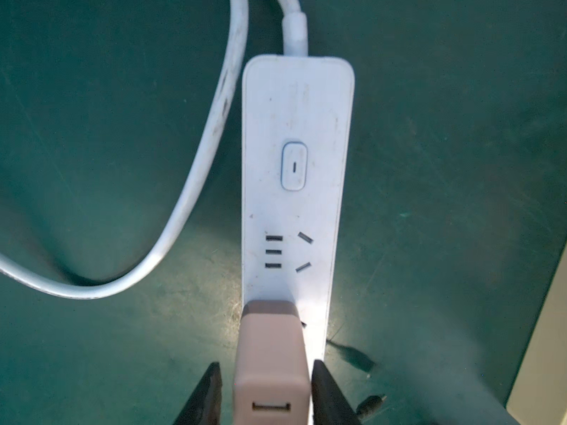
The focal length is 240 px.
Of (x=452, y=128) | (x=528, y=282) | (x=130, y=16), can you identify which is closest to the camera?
(x=130, y=16)

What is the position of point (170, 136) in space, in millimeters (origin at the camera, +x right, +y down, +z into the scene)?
(-59, -36, 121)

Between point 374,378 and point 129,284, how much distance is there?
6.69 inches

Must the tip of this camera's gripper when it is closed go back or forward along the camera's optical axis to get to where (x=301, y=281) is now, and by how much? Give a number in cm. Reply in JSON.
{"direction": "forward", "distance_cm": 1.7}

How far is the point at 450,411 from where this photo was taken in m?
0.171

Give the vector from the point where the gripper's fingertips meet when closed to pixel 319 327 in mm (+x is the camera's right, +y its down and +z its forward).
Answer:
(24, -6, 22)

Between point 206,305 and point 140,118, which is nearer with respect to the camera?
point 140,118

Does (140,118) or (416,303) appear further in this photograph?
(416,303)

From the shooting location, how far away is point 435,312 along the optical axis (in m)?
0.153

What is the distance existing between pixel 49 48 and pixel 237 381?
161mm

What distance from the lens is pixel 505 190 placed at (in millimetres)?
141

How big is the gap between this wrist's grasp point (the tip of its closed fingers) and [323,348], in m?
0.038

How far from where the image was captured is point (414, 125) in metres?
0.130

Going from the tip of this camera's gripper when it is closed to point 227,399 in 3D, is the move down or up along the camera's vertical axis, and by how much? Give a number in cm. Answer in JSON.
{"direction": "down", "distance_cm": 6.6}

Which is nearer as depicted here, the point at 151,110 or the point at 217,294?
the point at 151,110

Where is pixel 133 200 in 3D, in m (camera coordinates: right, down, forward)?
(-0.083, -0.006, 0.126)

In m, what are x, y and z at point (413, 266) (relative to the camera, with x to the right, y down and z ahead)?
(0.076, 0.031, 0.146)

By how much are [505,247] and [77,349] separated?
0.274m

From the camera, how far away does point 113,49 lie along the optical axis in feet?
0.368

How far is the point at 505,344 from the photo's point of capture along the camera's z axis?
0.531 feet

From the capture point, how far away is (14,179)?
11.9 cm

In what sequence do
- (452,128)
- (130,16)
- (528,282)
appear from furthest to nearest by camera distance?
(528,282) > (452,128) > (130,16)

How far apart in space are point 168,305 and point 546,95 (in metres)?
0.227

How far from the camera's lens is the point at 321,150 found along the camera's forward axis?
101 mm

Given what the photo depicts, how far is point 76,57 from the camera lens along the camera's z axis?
0.366 ft

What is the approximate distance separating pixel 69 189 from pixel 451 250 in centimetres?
21.9

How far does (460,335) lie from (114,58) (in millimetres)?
246
